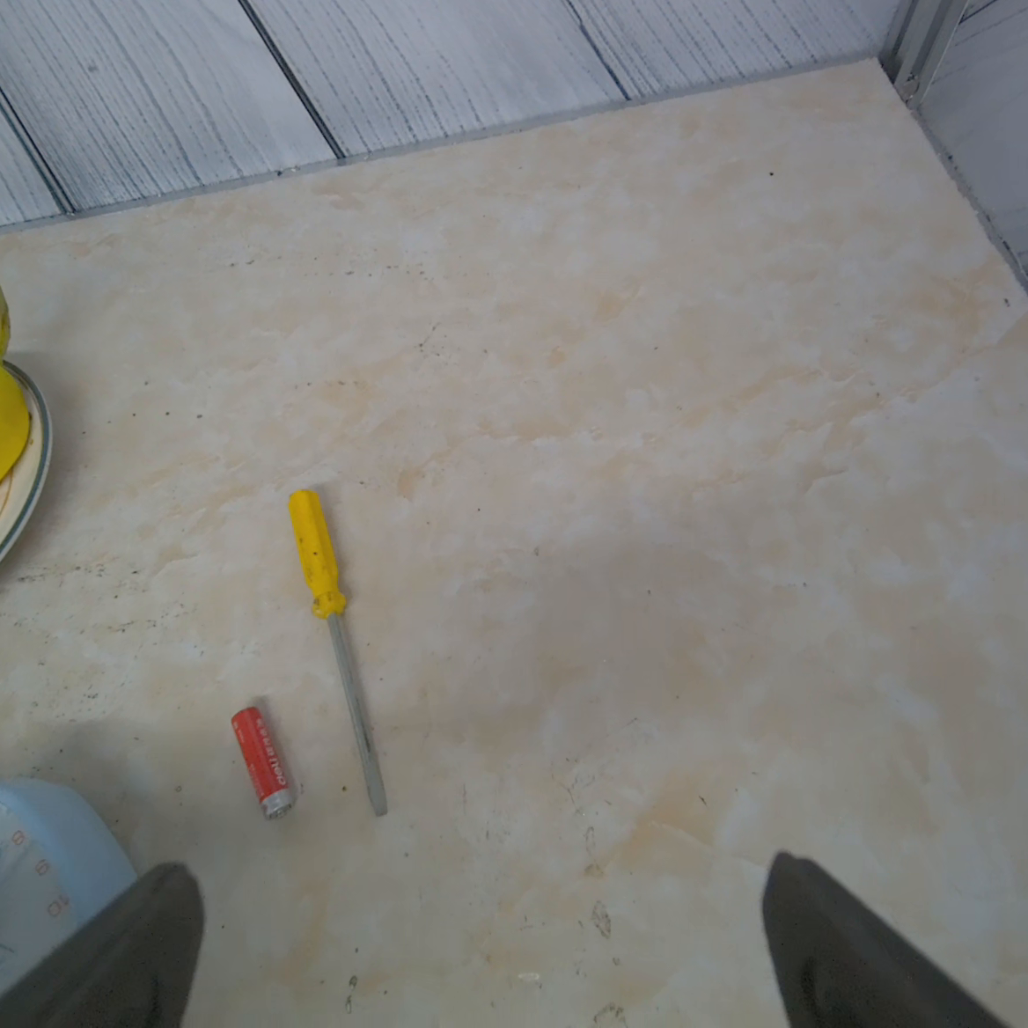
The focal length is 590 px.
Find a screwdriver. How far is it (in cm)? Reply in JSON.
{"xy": [317, 556], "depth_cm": 29.9}
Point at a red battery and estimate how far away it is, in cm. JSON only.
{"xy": [259, 751], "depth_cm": 26.6}
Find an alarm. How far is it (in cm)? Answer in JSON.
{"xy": [12, 868], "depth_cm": 24.5}
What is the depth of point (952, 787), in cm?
23.9
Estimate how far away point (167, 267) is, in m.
0.429
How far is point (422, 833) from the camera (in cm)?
25.5
